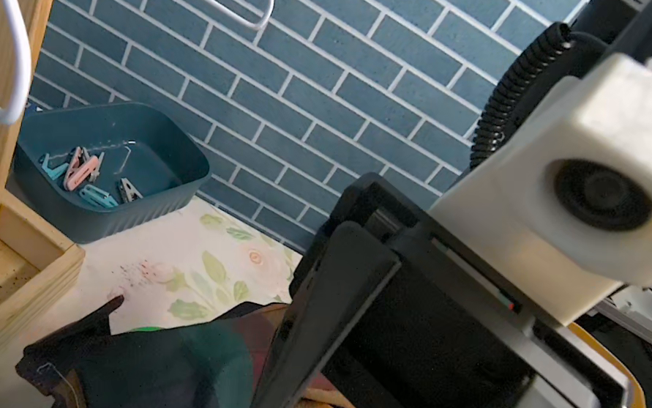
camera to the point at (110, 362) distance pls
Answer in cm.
Close to 28.1 centimetres.
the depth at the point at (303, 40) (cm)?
66.1 centimetres.
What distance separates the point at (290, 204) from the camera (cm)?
Roughly 79.2 centimetres.
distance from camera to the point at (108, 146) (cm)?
It's roughly 66.4 centimetres from the lens.
